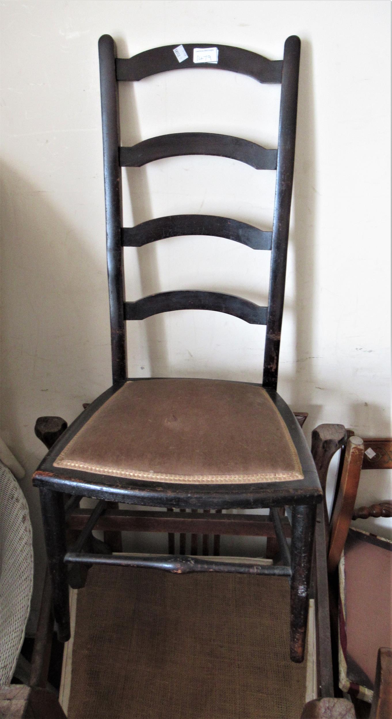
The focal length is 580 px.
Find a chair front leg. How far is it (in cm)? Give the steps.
Position in the image: (300, 577)
Edge pixels: (297, 661), (306, 505)
Apparent size = √((306 - 297)² + (661 - 505)²) = 156 px
Real size ≈ 24.4 cm
Depth = focal length × real size / apparent size = 580 × 24.4 / 156 = 90.7 cm
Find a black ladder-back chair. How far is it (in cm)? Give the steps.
Position in the image: (188, 397)
Edge pixels: (180, 570), (201, 44)
Apparent size = √((201 - 180)² + (570 - 44)²) = 526 px
Real size ≈ 86.1 cm
Depth = focal length × real size / apparent size = 580 × 86.1 / 526 = 94.9 cm
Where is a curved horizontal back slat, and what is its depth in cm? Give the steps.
Position in the image: (224, 62)
Edge pixels: (116, 62), (281, 64)
Apparent size = √((281 - 116)² + (64 - 62)²) = 165 px
Real size ≈ 28.5 cm
Depth = focal length × real size / apparent size = 580 × 28.5 / 165 = 100.2 cm
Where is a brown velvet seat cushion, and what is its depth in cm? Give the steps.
Position in the image: (186, 435)
Edge pixels: (75, 435), (289, 435)
Apparent size = 289 - 75 = 214 px
Real size ≈ 33.1 cm
Depth = focal length × real size / apparent size = 580 × 33.1 / 214 = 89.7 cm
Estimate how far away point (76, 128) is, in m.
1.078
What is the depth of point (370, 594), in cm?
113.5
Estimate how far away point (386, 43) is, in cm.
99.9
